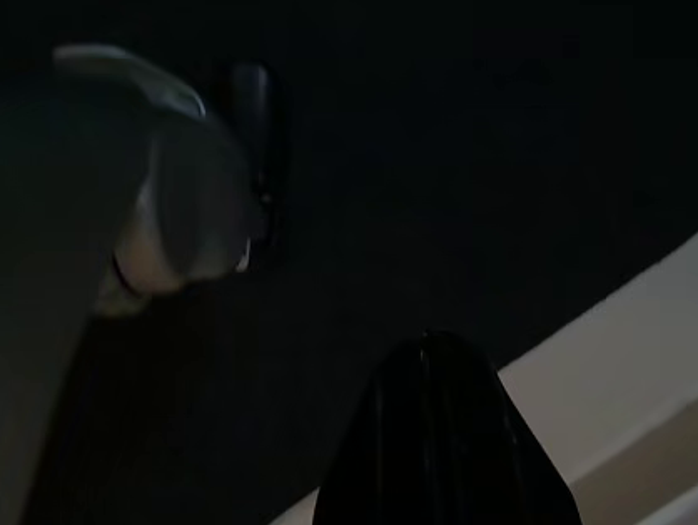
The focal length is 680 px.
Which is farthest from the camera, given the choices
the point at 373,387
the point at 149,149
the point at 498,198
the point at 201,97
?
the point at 498,198

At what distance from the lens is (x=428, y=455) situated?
0.079m

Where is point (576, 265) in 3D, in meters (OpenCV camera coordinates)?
(0.221, 0.002, 0.650)

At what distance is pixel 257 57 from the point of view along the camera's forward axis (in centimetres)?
59.8

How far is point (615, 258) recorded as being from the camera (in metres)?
0.649

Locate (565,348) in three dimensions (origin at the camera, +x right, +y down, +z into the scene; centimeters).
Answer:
(21.5, 8.5, 67.0)

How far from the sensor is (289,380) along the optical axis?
67.6 centimetres

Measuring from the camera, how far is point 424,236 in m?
0.640

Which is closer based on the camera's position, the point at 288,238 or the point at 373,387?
the point at 373,387

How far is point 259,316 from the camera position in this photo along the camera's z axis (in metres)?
0.659

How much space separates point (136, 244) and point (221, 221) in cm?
6.8

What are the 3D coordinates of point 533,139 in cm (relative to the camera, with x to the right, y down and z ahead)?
(17.1, -11.4, 61.7)

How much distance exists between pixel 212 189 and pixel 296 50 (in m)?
0.353

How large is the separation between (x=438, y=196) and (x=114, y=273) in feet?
1.408

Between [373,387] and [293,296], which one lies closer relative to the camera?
[373,387]

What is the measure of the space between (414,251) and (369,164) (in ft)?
0.306

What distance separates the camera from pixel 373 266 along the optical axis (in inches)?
25.46

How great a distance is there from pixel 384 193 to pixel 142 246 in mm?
416

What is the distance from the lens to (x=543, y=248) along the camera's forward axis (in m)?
0.645

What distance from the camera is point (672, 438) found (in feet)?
2.178

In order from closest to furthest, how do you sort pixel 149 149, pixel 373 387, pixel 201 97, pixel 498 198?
pixel 373 387 < pixel 149 149 < pixel 201 97 < pixel 498 198

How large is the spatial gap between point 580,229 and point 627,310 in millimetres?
96

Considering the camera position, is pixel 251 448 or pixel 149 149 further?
pixel 251 448
